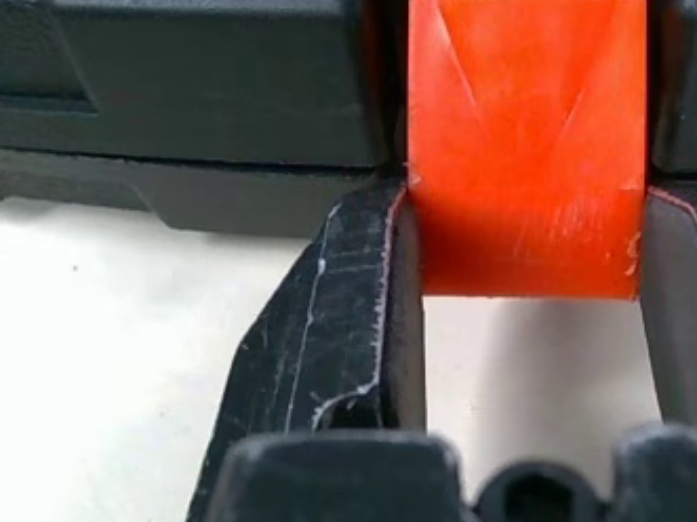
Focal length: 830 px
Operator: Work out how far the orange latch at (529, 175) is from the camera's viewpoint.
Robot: about 98 millimetres
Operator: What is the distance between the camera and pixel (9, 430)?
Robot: about 136 millimetres
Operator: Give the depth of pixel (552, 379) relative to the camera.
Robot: about 116 millimetres
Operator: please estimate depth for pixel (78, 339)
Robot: about 141 millimetres
